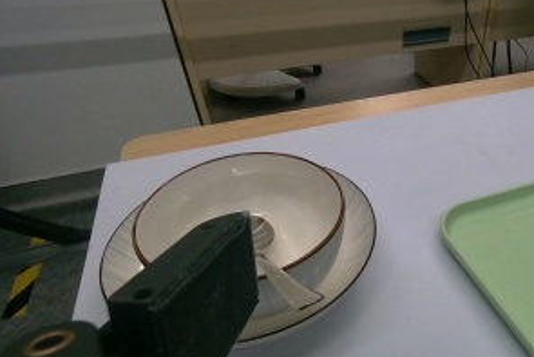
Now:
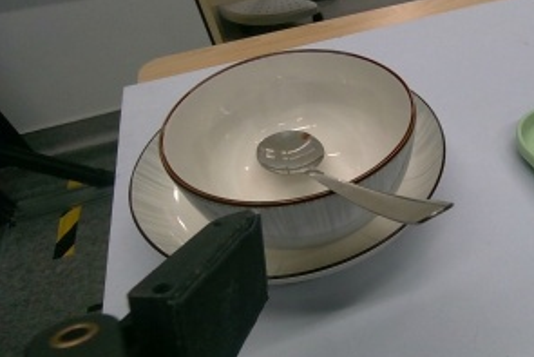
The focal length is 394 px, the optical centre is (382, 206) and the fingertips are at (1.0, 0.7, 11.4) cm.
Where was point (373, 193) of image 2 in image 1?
[292, 281]
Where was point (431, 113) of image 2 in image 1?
[368, 205]
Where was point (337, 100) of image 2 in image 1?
[288, 193]
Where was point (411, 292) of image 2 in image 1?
out of view
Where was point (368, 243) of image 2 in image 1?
[302, 315]
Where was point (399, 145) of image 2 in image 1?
[328, 235]
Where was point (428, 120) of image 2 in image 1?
[364, 213]
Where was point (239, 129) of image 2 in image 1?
[204, 214]
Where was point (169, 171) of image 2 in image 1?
[136, 249]
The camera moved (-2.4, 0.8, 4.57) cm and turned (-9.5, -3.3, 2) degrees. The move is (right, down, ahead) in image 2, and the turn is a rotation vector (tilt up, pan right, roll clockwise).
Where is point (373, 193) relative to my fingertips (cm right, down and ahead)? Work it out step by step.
Match in image 1: (292, 281)
Lens distortion: small
With the camera's turn undone = (292, 281) rotated by (9.5, 3.3, -2) degrees = (318, 217)
Parallax in x = 318 - 373 = -55 px
Pixels from centre = 318 - 382 = -64 px
Depth = (focal length · move right - pixels from centre · move ahead) / parallax = (394 · (-2.4) - (-64) · 4.57) / (-55) = (-945.6 - (-292.48)) / (-55) = -653.12 / (-55) = 11.9 cm
Right of the camera = (x - centre x) · depth / focal length = (373 - 382) · 11.9 / 394 = -0.3 cm
Down from the camera = (y - centre y) · depth / focal length = (193 - 206) · 11.9 / 394 = -0.4 cm
From the fingertips = (right, down, depth) - fingertips = (-0.3, -0.4, 11.9) - (1.0, 0.7, 11.4) = (-1.3, -1.1, 0.5) cm
Would closing now pinch that exact spot? maybe
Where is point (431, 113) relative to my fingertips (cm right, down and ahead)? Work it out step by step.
Match in image 1: (368, 205)
Lens distortion: small
With the camera's turn undone = (368, 205) rotated by (9.5, 3.3, -2) degrees = (390, 139)
Parallax in x = 390 - 431 = -41 px
Pixels from centre = 390 - 382 = 8 px
Depth = (focal length · move right - pixels from centre · move ahead) / parallax = (394 · (-2.4) - 8 · 4.57) / (-41) = (-945.6 - 36.56) / (-41) = -982.16 / (-41) = 24.0 cm
Right of the camera = (x - centre x) · depth / focal length = (431 - 382) · 24.0 / 394 = 3.0 cm
Down from the camera = (y - centre y) · depth / focal length = (113 - 206) · 24.0 / 394 = -5.7 cm
From the fingertips = (right, down, depth) - fingertips = (3.0, -5.7, 24.0) - (1.0, 0.7, 11.4) = (2.0, -6.4, 12.6) cm
Would closing now pinch that exact spot? no
